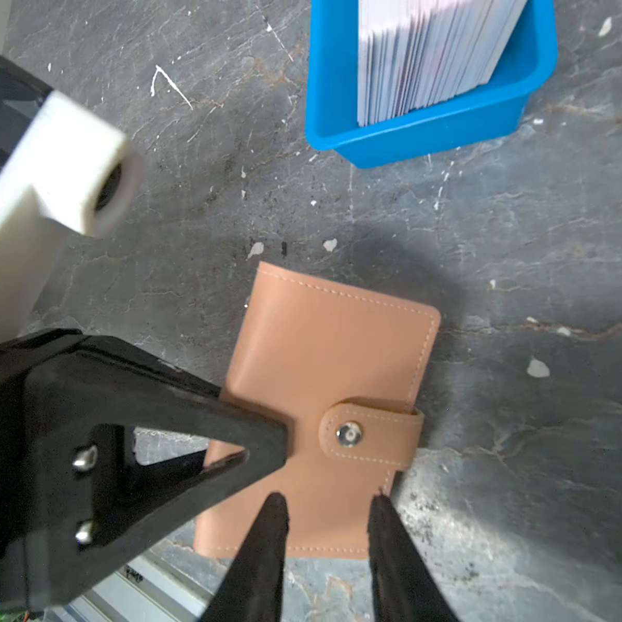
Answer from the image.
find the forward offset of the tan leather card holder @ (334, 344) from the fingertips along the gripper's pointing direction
Roughly 4.7 centimetres.
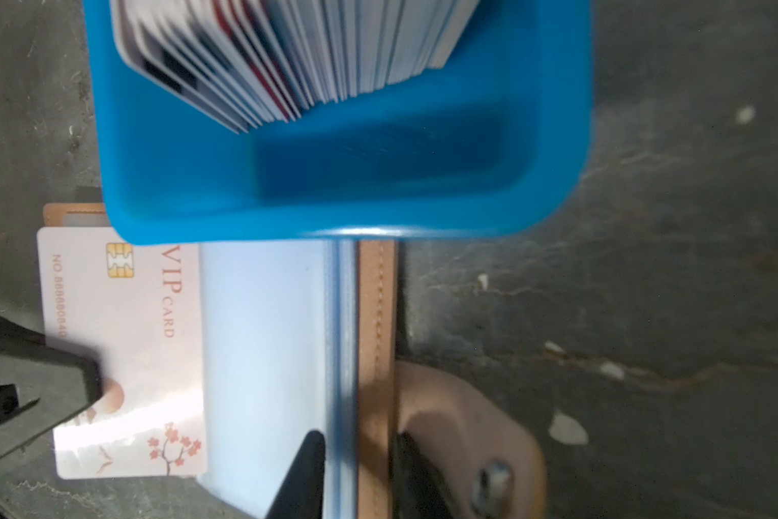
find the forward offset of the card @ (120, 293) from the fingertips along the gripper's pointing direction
Roughly 3.8 centimetres.
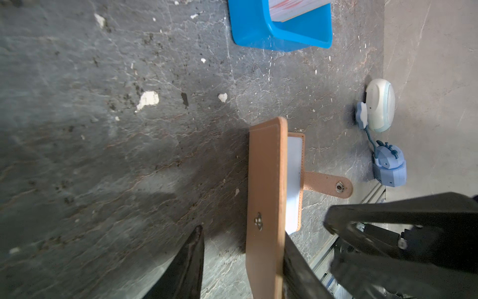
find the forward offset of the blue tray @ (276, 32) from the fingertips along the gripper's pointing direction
Roughly 5.4 centimetres.
